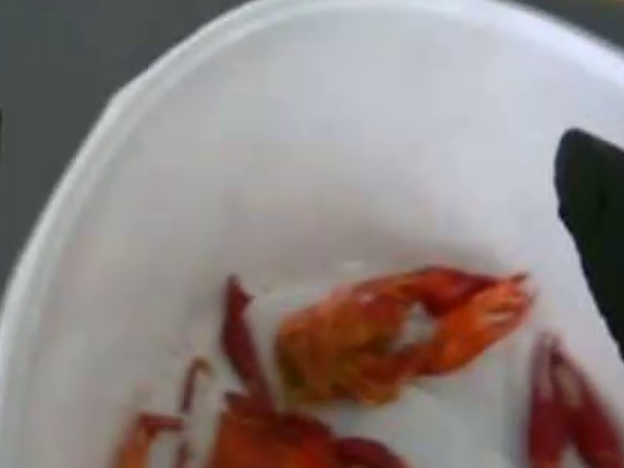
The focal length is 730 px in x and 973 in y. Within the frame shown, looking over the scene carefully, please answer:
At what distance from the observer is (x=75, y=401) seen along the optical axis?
0.194 meters

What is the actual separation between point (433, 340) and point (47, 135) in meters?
0.167

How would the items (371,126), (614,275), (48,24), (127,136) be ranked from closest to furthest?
(614,275), (127,136), (371,126), (48,24)

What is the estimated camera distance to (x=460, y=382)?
0.880 ft

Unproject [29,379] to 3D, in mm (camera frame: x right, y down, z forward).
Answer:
(-63, 25, 159)

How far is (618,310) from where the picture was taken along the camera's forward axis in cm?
11.9

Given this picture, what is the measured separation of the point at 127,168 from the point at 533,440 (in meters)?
0.156

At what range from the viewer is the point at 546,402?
26.6 centimetres

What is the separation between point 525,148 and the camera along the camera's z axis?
0.803ft

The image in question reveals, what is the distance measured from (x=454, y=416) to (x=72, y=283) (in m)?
0.141

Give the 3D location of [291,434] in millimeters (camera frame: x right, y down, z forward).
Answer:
(-7, 46, 227)

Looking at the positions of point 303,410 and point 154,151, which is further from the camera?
point 303,410

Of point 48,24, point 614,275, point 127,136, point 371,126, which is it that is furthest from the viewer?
point 48,24

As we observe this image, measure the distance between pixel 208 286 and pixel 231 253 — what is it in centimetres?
1.2

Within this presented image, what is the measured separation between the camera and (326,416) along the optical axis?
9.87 inches

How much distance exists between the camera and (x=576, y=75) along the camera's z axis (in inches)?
9.12

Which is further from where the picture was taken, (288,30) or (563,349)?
(563,349)

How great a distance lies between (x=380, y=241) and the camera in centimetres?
26.3

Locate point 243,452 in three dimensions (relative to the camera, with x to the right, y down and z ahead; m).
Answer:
(-0.021, 0.049, 0.222)

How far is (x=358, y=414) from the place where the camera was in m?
0.255

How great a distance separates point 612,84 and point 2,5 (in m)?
0.260

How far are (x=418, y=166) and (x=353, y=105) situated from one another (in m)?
0.028

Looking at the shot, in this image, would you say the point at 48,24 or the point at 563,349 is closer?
the point at 563,349
